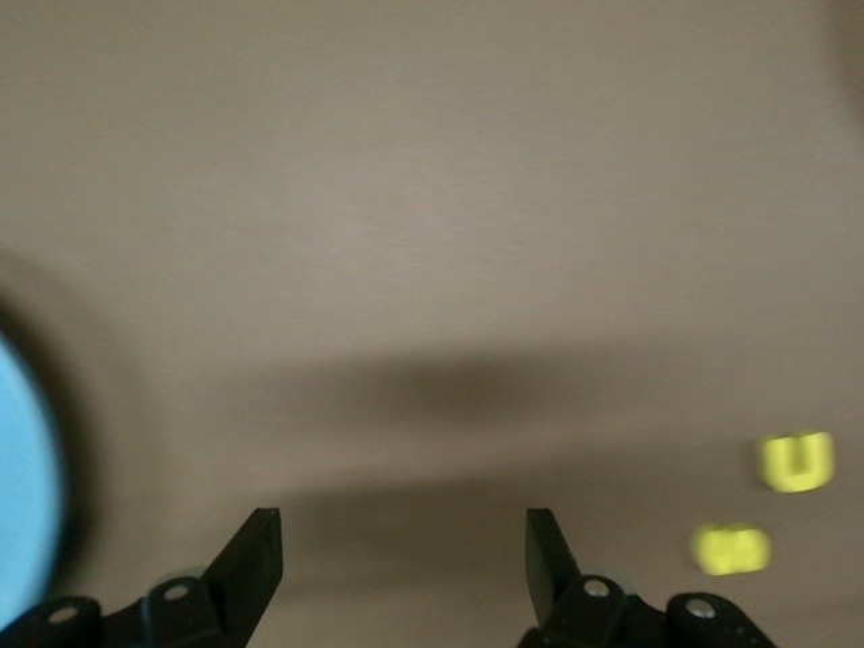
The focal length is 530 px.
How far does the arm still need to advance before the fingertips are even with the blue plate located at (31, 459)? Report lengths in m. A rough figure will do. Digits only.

0.04

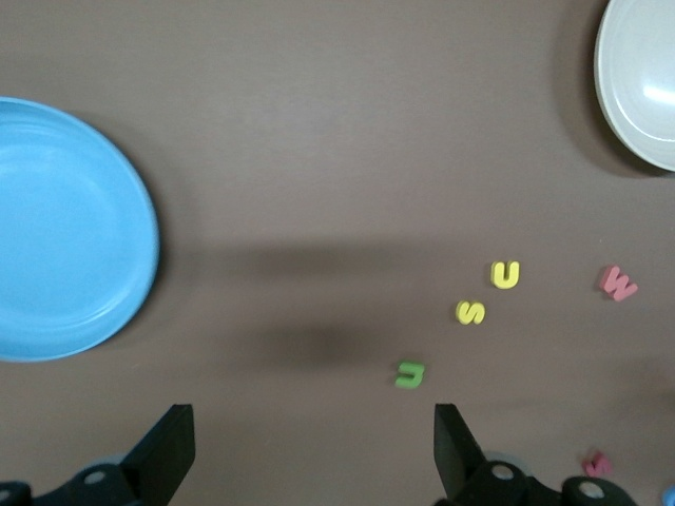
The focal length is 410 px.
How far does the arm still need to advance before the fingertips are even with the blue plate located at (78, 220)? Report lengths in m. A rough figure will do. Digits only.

0.17

